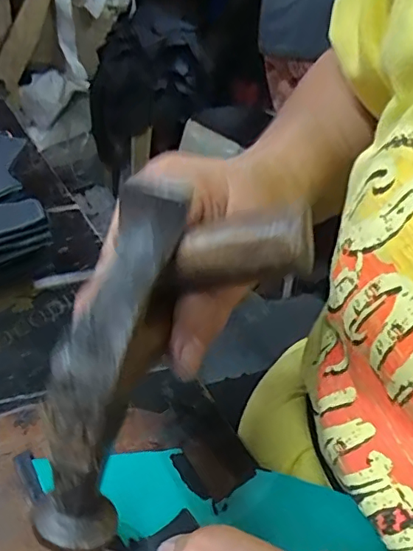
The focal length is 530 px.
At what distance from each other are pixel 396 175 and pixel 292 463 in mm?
153

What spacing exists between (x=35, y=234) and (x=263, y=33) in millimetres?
1021

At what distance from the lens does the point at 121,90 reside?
1743 millimetres

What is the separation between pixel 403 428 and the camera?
0.712 ft

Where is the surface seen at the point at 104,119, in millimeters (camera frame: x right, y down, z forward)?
(-340, -474, 1828)

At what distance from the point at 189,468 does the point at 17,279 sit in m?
0.203

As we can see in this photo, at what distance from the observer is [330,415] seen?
0.805 feet

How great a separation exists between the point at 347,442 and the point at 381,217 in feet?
0.311

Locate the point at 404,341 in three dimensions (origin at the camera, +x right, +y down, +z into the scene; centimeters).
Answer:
(7.2, 2.7, 20.6)

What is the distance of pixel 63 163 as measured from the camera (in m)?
2.012

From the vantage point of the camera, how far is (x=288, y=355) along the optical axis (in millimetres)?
392

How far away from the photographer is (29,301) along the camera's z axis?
0.361 metres

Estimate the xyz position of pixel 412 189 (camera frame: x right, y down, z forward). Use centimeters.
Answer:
(7.4, -2.8, 21.8)

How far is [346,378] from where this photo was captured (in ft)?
0.823

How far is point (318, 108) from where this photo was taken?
0.340 meters

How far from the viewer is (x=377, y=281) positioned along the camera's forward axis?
223 millimetres
